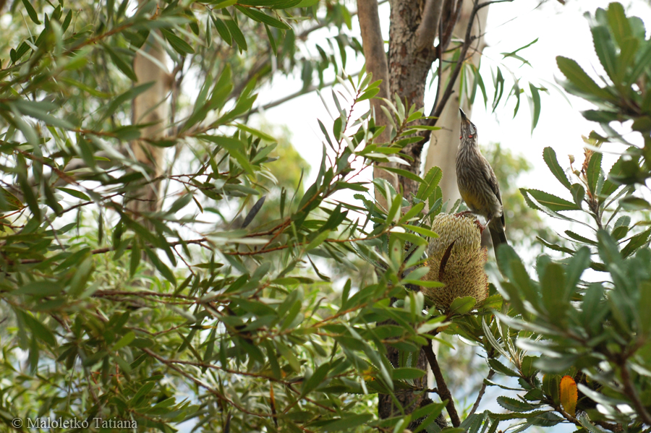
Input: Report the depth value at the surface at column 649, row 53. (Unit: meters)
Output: The surface at column 649, row 53 sits about 0.653 m away.
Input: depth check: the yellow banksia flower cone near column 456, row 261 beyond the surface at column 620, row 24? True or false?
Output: True.
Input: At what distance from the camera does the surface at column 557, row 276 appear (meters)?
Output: Around 0.623 m.
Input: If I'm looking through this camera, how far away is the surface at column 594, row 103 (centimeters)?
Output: The surface at column 594, row 103 sits about 70.3 cm away.
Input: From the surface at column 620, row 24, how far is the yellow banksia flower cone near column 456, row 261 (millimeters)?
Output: That's roughly 474 mm.
